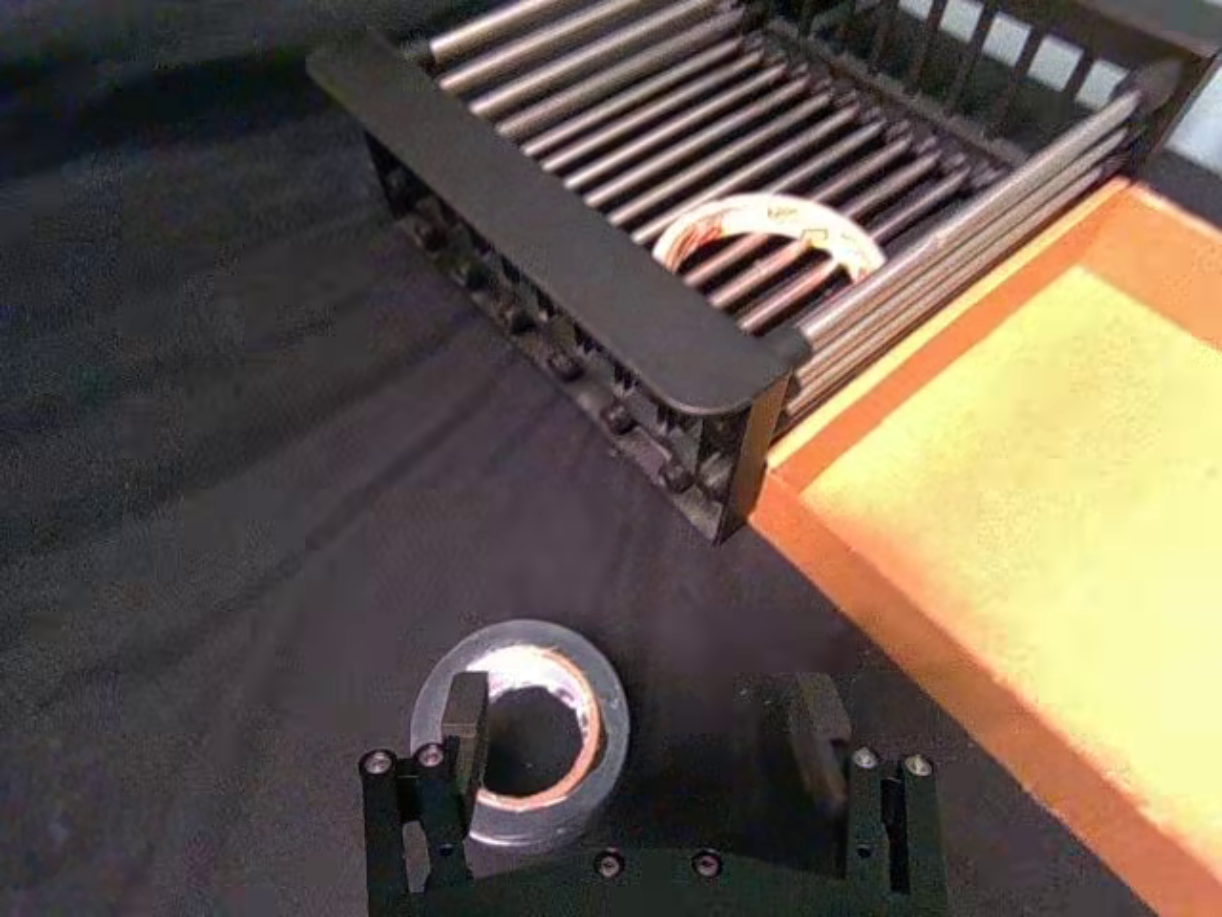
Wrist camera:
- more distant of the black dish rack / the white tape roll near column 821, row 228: the black dish rack
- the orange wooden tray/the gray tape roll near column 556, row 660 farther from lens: the orange wooden tray
